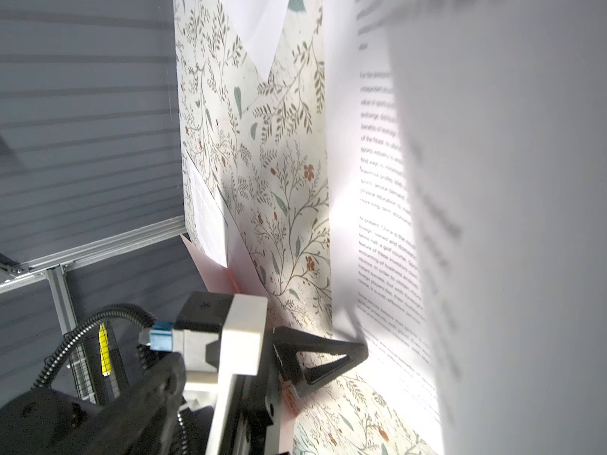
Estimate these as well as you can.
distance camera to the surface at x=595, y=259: 86 millimeters
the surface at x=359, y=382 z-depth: 251 millimeters
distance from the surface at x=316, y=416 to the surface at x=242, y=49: 451 millimeters
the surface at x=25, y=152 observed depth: 486 millimeters
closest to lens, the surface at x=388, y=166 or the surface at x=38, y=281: The surface at x=388, y=166
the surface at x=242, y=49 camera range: 242 millimeters
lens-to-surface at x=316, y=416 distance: 384 millimeters
